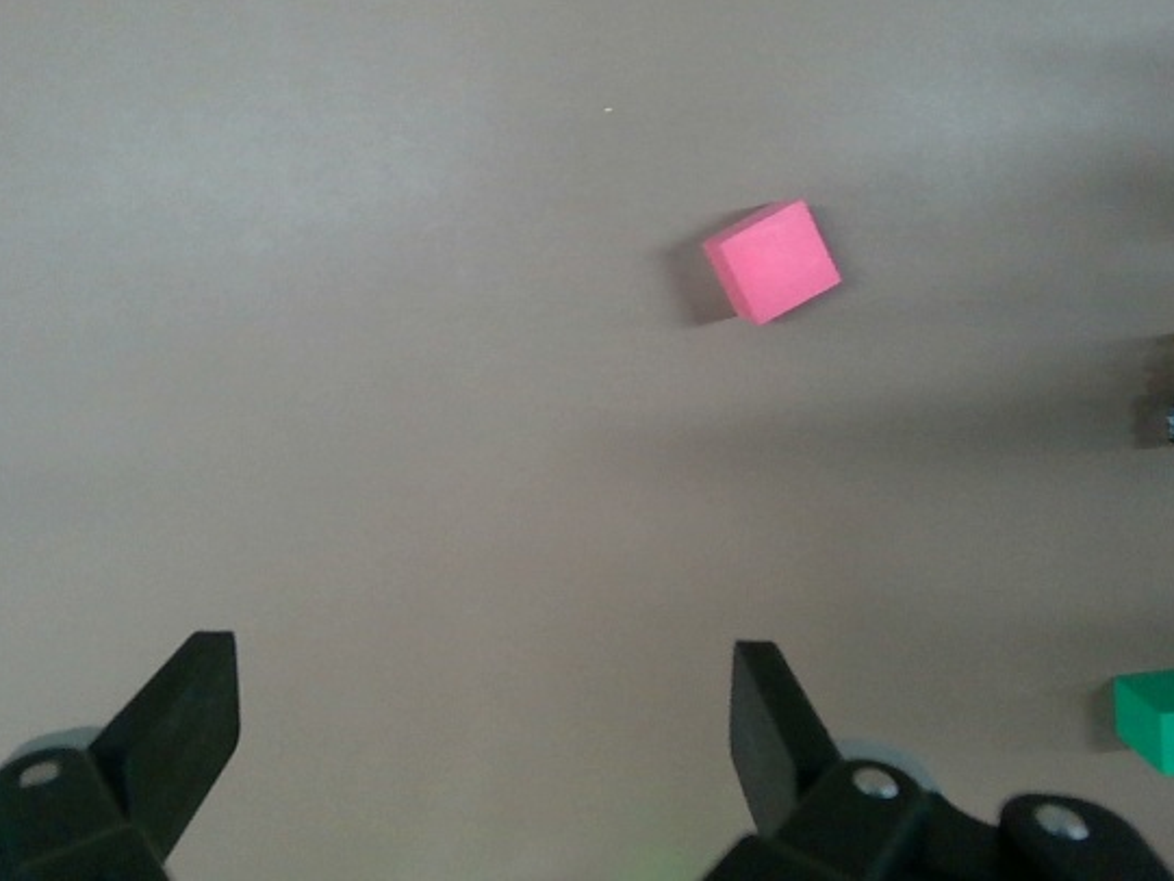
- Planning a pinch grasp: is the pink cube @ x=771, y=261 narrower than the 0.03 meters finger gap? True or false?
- false
